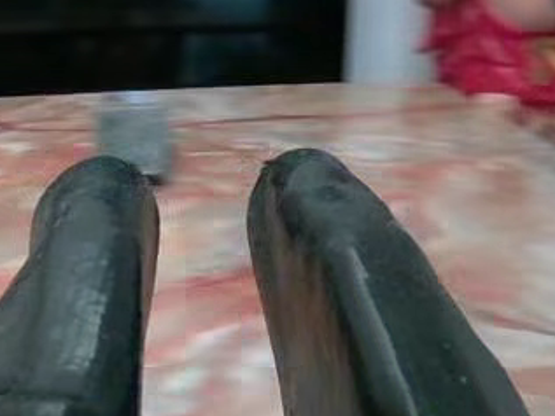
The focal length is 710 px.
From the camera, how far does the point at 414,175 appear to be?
54.5cm

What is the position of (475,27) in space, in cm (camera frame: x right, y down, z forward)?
(27.5, -25.4, 107.3)

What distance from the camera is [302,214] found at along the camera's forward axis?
0.081 metres

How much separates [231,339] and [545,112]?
0.867 metres

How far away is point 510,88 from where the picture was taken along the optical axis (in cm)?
107.3

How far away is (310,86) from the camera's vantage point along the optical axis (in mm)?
850

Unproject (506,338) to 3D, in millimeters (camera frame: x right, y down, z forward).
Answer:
(105, 61, 338)

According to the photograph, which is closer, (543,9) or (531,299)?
(531,299)

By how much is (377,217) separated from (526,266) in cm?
35.3

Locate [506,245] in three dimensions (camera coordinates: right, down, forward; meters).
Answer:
(0.133, 0.023, 0.435)

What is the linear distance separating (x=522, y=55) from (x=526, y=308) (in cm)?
79.3

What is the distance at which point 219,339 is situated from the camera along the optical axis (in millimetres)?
324

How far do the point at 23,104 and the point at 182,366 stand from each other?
56.6cm

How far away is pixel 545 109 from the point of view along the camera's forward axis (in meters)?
1.073

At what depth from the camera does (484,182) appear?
0.536 meters

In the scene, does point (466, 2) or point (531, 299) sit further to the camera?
point (466, 2)

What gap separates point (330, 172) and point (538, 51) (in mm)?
1080

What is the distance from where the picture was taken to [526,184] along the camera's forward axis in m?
0.534

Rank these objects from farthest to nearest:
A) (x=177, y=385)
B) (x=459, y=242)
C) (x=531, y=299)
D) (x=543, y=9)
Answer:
1. (x=543, y=9)
2. (x=459, y=242)
3. (x=531, y=299)
4. (x=177, y=385)

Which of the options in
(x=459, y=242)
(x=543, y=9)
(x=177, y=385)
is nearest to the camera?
(x=177, y=385)

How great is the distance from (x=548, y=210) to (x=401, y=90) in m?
0.381

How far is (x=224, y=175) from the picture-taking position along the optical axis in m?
0.537

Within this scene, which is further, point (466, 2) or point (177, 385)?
point (466, 2)
